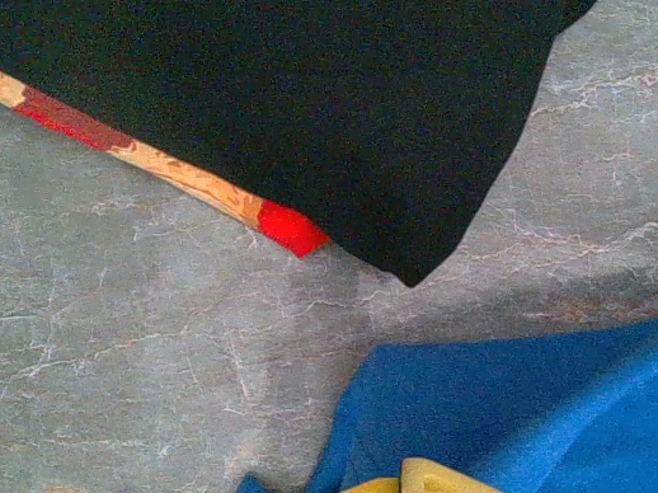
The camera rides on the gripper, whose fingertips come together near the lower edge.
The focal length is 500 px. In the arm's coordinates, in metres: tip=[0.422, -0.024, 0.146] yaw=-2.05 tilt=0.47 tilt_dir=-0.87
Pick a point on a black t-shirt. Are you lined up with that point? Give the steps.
Black t-shirt: at (287, 112)
Going straight down, the gripper lands at: (348, 376)
Gap right in the image ≈ -0.022 m
Gap up in the image ≈ 0.091 m
Image right, in the arm's axes = (cos(yaw), sin(yaw)) = (cos(-2.05), sin(-2.05)) = (-0.461, -0.887)
Image up, in the arm's axes = (-sin(yaw), cos(yaw)) = (0.887, -0.461)
Move = gap right × image right + gap up × image up = -0.022 × (-0.461, -0.887) + 0.091 × (0.887, -0.461) = (0.091, -0.022) m
Goal = tip + move = (0.422, -0.024) + (0.091, -0.022) = (0.513, -0.046) m
Distance to move = √(0.091² + (-0.022)²) = 0.094 m
Lined up (within 0.02 m)? 0.094 ≥ 0.02, so no
